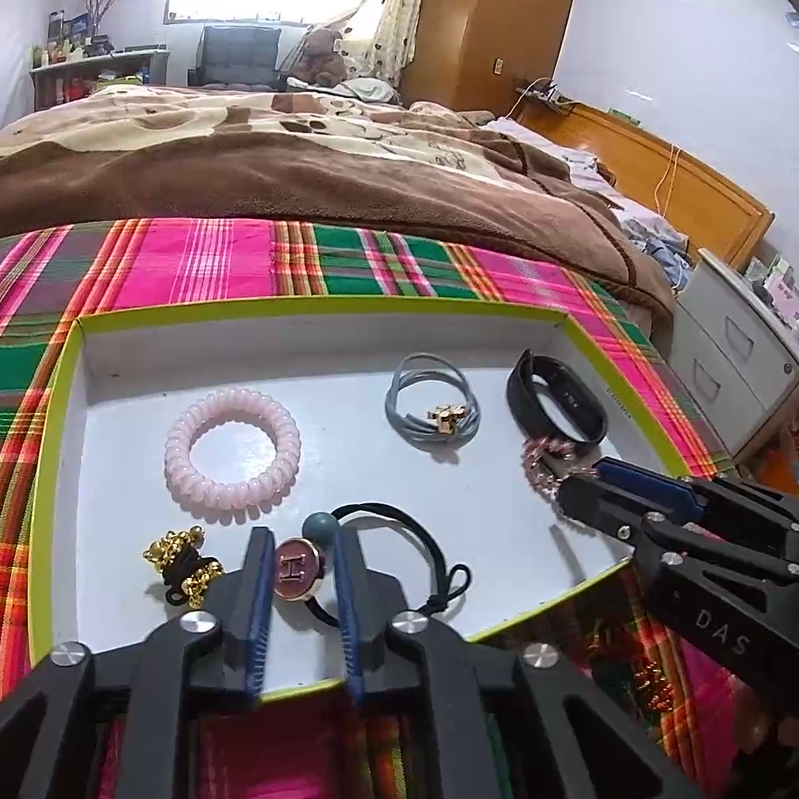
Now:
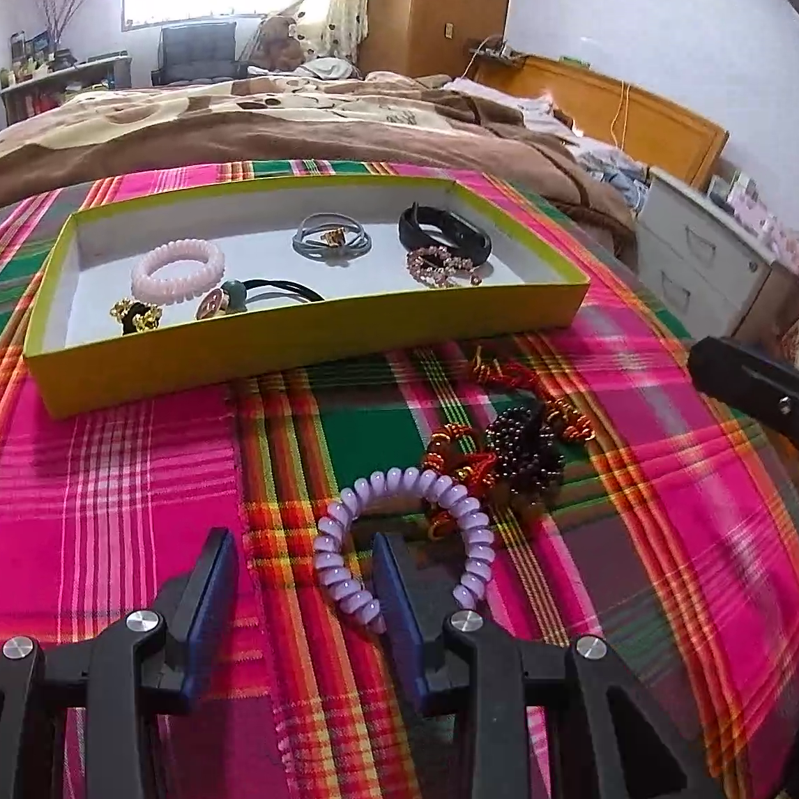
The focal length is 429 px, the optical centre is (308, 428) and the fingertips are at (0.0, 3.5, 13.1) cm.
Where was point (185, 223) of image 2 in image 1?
[240, 350]
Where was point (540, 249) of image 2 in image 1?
[646, 424]
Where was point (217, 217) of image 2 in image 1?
[285, 347]
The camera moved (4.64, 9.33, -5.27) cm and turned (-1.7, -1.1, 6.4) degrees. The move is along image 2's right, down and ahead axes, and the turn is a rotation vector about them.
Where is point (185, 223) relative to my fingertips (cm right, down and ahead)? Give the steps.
In image 1: (240, 350)
Lens distortion: too large to triangulate
Depth ≈ 24.5 cm
Right of the camera ≈ -7.9 cm
Down from the camera ≈ -13.2 cm
From the fingertips = (right, down, depth) - fingertips = (-7.9, -13.2, 24.5) - (0.0, 3.5, 13.1) = (-7.9, -16.7, 11.4) cm
Between the fingers? no
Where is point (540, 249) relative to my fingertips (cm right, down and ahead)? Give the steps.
In image 1: (646, 424)
Lens distortion: too large to triangulate
Depth ≈ 22.5 cm
Right of the camera ≈ 14.7 cm
Down from the camera ≈ -11.4 cm
From the fingertips = (right, down, depth) - fingertips = (14.7, -11.4, 22.5) - (0.0, 3.5, 13.1) = (14.7, -14.9, 9.4) cm
Between the fingers? no
